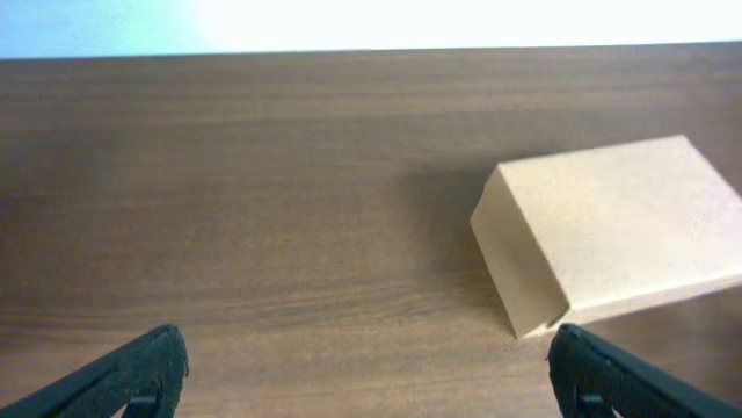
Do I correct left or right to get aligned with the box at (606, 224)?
right
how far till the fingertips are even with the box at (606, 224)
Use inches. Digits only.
7.8
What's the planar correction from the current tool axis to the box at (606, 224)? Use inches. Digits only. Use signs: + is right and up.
7.5, -2.9
